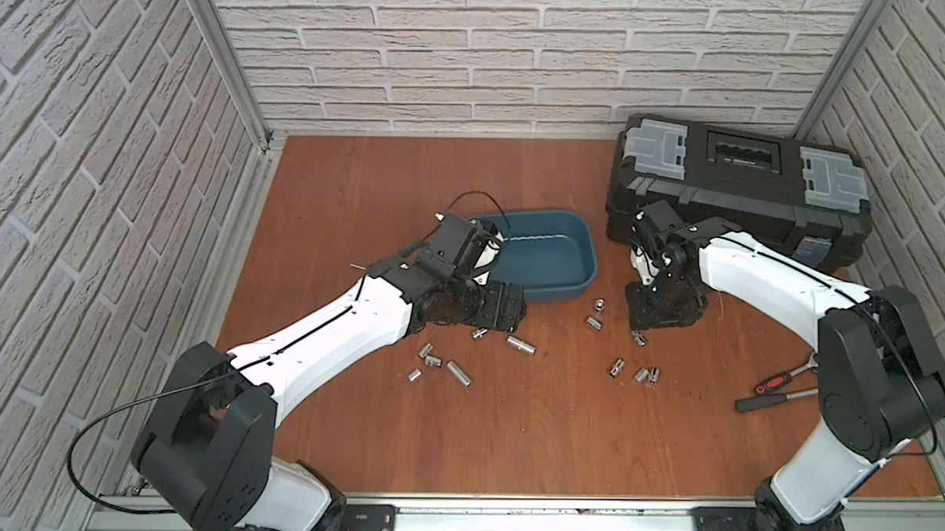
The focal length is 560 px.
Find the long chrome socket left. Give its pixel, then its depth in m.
(456, 370), 0.897 m
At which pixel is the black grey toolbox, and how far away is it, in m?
(790, 190), 0.912 m
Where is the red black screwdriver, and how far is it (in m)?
(771, 392), 0.876 m
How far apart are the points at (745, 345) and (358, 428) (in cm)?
63.4
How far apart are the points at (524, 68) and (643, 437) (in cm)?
70.4
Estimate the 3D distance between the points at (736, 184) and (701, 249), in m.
0.327
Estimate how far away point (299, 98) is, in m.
1.195
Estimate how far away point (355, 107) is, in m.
1.217
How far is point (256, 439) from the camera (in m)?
0.424
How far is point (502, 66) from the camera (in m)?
1.132
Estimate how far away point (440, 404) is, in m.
0.874
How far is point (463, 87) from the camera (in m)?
1.165
